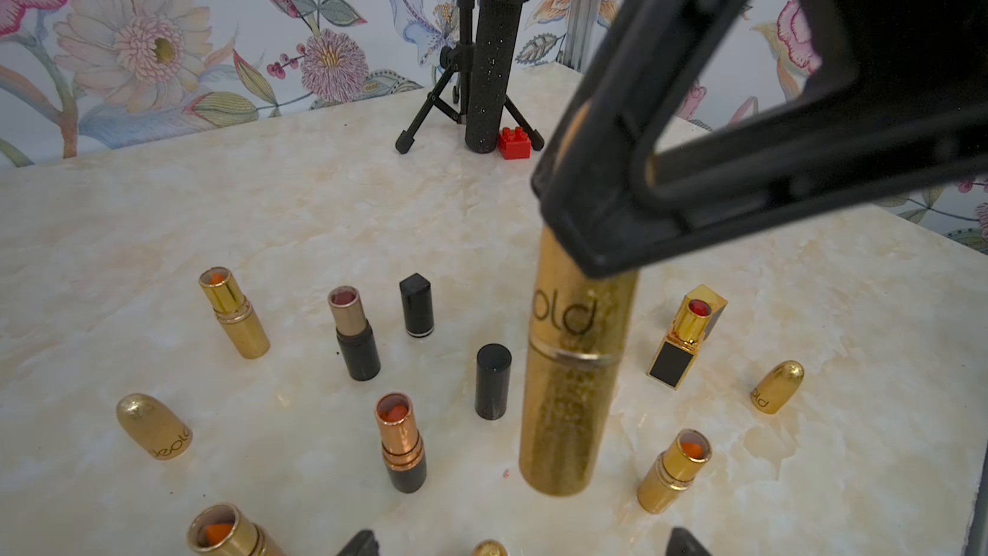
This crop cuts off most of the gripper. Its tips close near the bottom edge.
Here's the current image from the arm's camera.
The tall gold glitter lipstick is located 4.6 cm from the end effector's fingertips.
